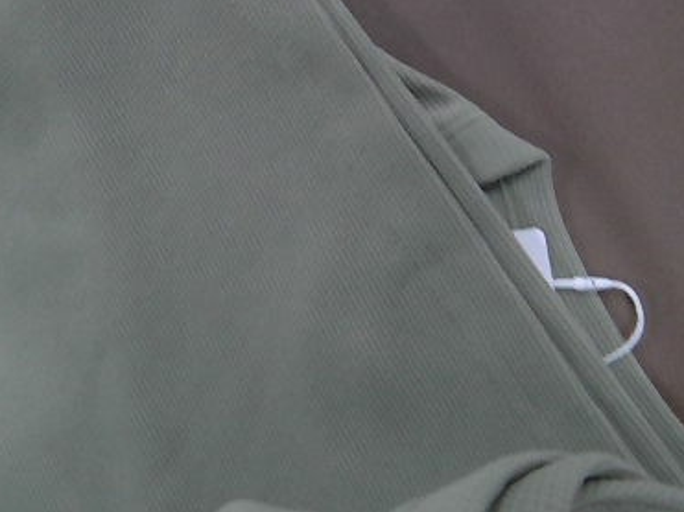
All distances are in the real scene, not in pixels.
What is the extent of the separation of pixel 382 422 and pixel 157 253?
9.4 cm

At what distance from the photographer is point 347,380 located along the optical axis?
0.939 feet

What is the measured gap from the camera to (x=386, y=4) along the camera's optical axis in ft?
0.897

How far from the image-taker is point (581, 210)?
0.882ft

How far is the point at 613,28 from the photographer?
0.871 feet

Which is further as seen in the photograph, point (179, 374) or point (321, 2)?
point (179, 374)

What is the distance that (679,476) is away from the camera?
0.272m

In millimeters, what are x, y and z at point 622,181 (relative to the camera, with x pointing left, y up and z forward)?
(-84, 23, 267)

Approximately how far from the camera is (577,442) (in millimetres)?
274

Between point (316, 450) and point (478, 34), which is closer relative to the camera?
point (478, 34)

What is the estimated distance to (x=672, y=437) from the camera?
0.892 ft

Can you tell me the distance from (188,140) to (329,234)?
0.058 meters

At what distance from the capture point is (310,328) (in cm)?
28.6

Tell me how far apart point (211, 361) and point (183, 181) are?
0.206 ft

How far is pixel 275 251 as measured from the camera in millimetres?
286

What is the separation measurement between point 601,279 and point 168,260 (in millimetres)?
140

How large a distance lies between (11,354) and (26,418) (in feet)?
0.079

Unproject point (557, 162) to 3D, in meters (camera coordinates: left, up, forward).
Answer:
(-0.066, 0.029, 0.269)

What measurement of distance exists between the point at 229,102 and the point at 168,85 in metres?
0.023

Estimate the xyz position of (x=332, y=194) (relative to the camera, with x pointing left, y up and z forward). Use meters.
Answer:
(0.003, 0.020, 0.279)
